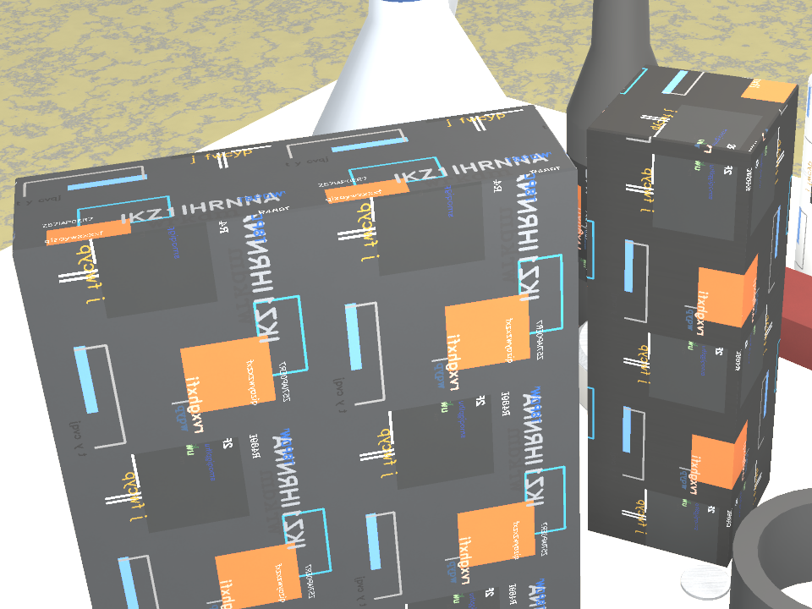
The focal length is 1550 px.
Measured point to point, the coin @ column 705, row 582 and the surface at column 43, row 348 are 36.0 centimetres apart.
Measured point to point, the surface at column 321, row 606 and the box @ column 685, row 304 are 21.0 centimetres apart.
Measured point to point, the surface at column 163, row 370 and the surface at column 207, row 584 are 9.7 centimetres apart.
